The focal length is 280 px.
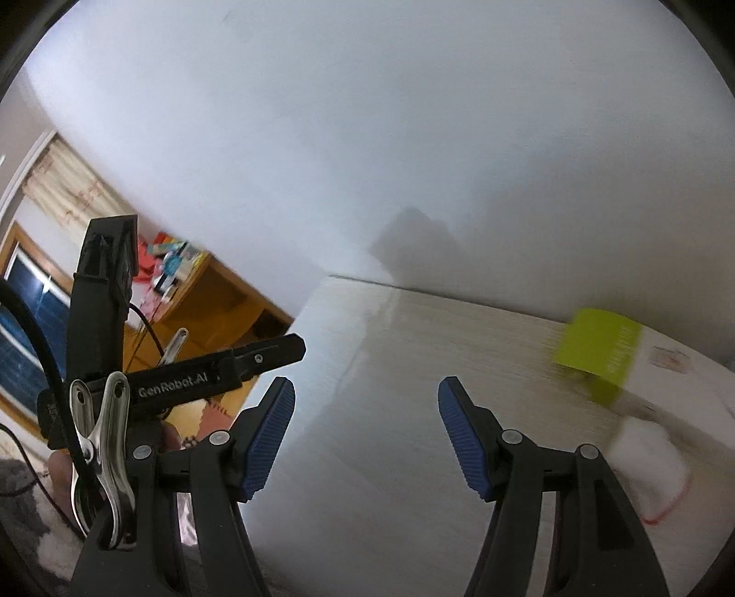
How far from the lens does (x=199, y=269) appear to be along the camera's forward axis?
970mm

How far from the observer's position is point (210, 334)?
1.282 metres

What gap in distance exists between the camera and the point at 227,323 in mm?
1287

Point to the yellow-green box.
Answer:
(597, 354)

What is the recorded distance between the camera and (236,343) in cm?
123.6

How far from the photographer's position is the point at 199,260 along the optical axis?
988 millimetres

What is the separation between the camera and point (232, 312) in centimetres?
129.4
